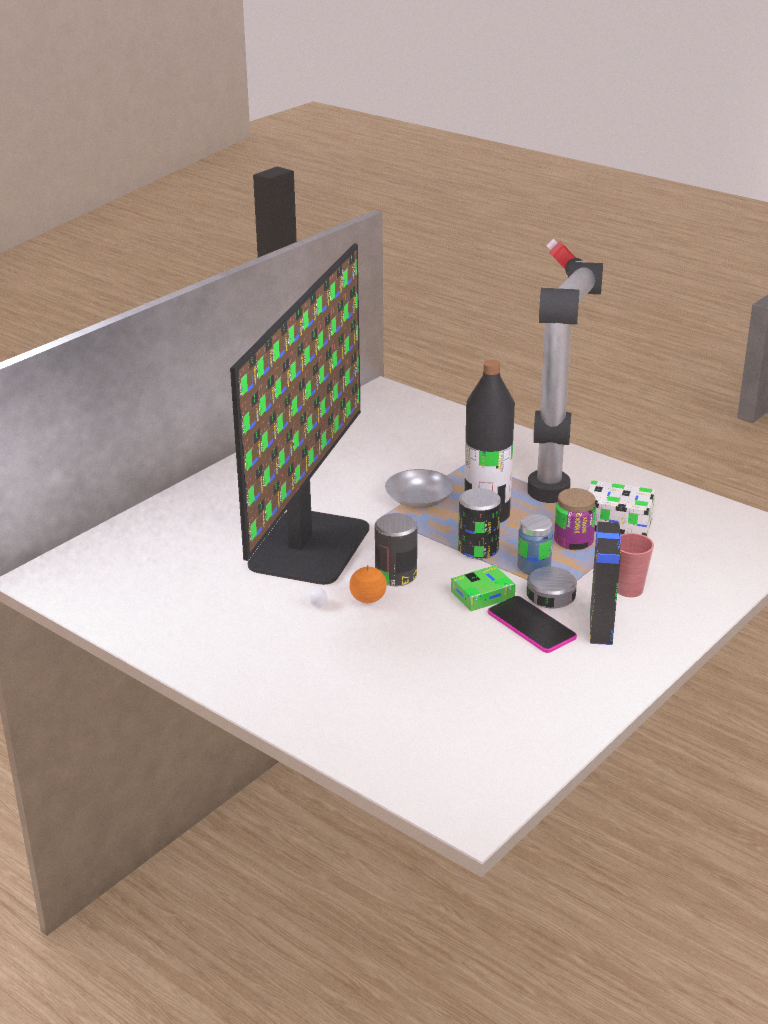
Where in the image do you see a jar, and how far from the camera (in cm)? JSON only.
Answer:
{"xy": [534, 543], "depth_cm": 248.8}

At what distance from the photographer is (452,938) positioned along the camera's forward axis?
9.686ft

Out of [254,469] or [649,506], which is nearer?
[254,469]

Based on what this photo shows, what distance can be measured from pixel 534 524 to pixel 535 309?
3.406m

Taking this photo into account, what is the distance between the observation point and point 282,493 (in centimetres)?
242.2

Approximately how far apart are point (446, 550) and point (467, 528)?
0.080 meters

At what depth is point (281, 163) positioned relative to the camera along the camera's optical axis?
746.0 centimetres

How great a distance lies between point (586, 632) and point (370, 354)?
103.6 centimetres

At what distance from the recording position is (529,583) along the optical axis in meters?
2.449

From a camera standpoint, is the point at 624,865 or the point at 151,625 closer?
the point at 151,625

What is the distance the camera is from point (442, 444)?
295.5 cm

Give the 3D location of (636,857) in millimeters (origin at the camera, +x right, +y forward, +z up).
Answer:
(555, 3147, -759)

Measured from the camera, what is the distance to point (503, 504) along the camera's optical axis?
2.666 m

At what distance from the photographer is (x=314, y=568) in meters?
2.540

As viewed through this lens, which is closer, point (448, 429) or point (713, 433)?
point (448, 429)

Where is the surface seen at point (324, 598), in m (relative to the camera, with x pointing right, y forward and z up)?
(-0.101, 2.440, -0.147)

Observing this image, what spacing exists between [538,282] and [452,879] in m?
3.453

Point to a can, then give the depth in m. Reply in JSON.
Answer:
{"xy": [396, 548], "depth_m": 2.462}

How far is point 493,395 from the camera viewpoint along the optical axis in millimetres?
2556
